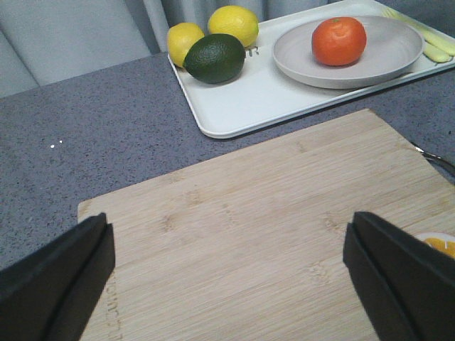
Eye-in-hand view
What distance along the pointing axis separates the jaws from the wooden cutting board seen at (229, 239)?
15.3 cm
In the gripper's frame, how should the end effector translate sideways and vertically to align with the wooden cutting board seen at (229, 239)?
right 0.4 cm, then down 9.7 cm
